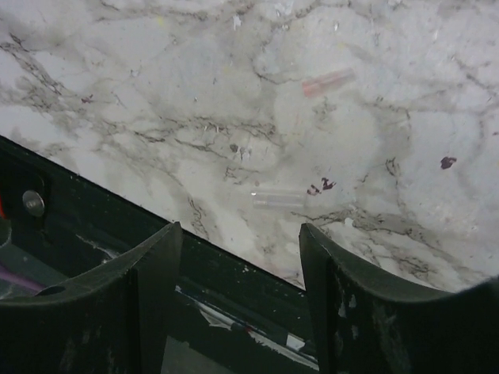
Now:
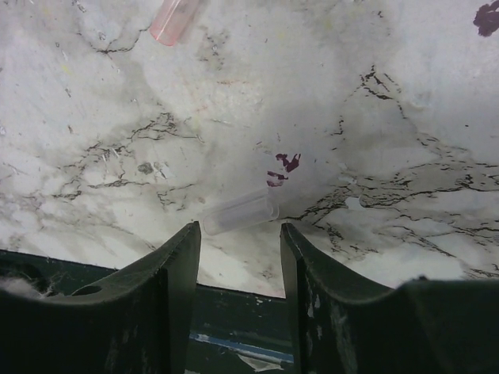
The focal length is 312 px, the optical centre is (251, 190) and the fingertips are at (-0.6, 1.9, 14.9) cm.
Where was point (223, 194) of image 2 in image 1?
[275, 186]
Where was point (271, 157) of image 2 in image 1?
[319, 177]
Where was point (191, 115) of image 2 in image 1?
[287, 133]
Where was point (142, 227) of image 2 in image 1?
[195, 183]
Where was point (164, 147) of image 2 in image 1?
[256, 142]
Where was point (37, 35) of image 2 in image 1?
[221, 44]
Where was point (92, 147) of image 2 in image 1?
[202, 118]
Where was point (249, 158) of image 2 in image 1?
[306, 172]
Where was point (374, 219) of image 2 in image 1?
[354, 235]
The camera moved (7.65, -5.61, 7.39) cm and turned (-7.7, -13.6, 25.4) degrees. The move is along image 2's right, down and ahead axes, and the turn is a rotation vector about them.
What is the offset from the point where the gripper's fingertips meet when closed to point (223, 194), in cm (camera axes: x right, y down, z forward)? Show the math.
In image 1: (275, 186)
Lens distortion: small
Corrected for the turn = (275, 186) rotated by (7.7, 13.6, -25.4) degrees = (337, 116)
Shift in x = 337 - 223 = 114 px
Pixels from centre = 337 - 251 = 86 px
Depth = (focal length * move right - pixels from centre * move ahead) / shift = (312 * 7.65 - 86 * 7.39) / 114 = (2386.8 - 635.54) / 114 = 1751.26 / 114 = 15.4 cm
Right of the camera = (x - centre x) * depth / focal length = (223 - 251) * 15.4 / 312 = -1.4 cm
Down from the camera = (y - centre y) * depth / focal length = (194 - 190) * 15.4 / 312 = 0.2 cm
From the fingertips = (right, down, depth) - fingertips = (-1.4, 0.2, 15.4) - (-0.6, 1.9, 14.9) = (-0.8, -1.7, 0.5) cm
Between the fingers? no
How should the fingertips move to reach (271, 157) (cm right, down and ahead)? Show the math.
In image 1: (319, 177)
Lens distortion: small
Corrected for the turn = (319, 177) rotated by (7.7, 13.6, -25.4) degrees = (379, 84)
Shift in x = 379 - 271 = 108 px
Pixels from centre = 379 - 251 = 128 px
Depth = (focal length * move right - pixels from centre * move ahead) / shift = (312 * 7.65 - 128 * 7.39) / 108 = (2386.8 - 945.92) / 108 = 1440.88 / 108 = 13.3 cm
Right of the camera = (x - centre x) * depth / focal length = (271 - 251) * 13.3 / 312 = 0.9 cm
Down from the camera = (y - centre y) * depth / focal length = (157 - 190) * 13.3 / 312 = -1.4 cm
From the fingertips = (right, down, depth) - fingertips = (0.9, -1.4, 13.3) - (-0.6, 1.9, 14.9) = (1.5, -3.3, -1.6) cm
Between the fingers? no
